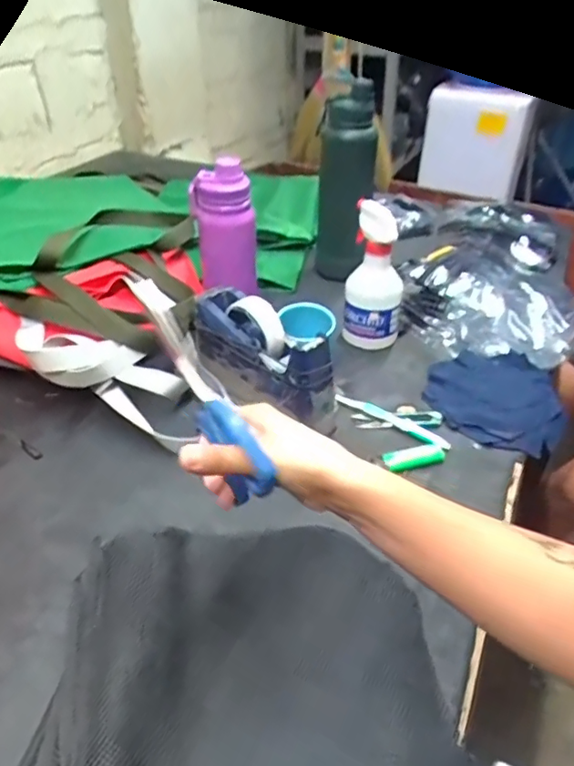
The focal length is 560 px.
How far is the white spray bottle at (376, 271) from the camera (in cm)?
76.1
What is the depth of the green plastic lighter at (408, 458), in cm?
60.9
